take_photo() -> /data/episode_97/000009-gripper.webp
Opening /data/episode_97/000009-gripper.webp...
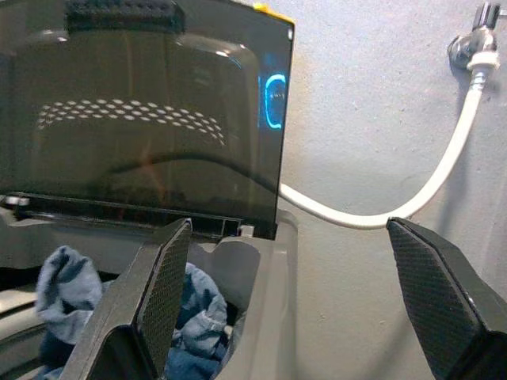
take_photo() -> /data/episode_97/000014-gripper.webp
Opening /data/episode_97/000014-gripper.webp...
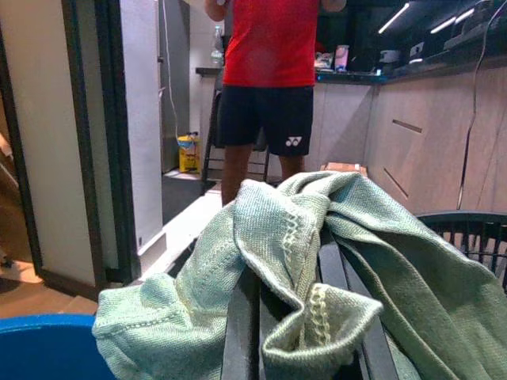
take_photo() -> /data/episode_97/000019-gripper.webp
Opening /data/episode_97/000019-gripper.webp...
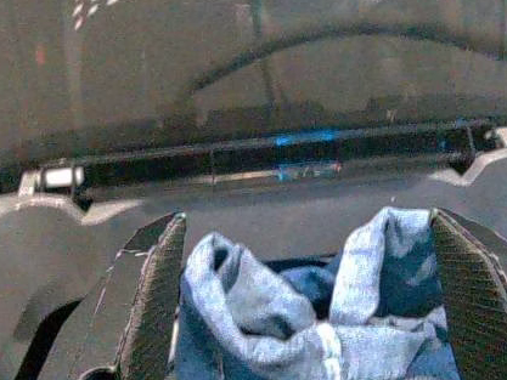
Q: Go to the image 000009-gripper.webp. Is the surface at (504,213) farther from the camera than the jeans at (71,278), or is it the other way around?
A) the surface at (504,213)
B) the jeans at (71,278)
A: A)
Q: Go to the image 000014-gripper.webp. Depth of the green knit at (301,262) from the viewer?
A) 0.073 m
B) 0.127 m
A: A)
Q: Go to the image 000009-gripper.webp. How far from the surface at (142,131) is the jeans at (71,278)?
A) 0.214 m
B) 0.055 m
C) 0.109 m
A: A)
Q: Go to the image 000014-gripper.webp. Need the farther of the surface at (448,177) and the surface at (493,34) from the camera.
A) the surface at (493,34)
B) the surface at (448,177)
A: B)
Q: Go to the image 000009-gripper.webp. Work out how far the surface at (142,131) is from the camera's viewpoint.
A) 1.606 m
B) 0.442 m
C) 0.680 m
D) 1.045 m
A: B)
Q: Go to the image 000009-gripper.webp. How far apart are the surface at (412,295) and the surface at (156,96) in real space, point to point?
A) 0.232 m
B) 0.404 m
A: B)
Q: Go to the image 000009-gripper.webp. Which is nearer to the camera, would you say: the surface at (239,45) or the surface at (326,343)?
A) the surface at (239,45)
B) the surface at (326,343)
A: A)
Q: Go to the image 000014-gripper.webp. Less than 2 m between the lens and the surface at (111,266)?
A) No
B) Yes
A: B)
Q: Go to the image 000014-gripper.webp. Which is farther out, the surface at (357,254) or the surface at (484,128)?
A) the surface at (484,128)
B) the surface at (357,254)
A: A)
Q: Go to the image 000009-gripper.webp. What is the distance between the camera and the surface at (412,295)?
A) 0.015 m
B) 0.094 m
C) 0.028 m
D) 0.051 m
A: B)
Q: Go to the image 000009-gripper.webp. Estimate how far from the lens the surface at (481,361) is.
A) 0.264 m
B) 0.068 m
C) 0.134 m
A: B)
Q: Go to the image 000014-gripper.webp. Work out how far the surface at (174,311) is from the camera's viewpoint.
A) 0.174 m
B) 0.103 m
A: B)
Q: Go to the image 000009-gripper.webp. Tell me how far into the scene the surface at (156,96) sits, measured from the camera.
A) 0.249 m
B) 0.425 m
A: B)
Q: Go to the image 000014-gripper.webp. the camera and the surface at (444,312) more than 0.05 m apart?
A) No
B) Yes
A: B)
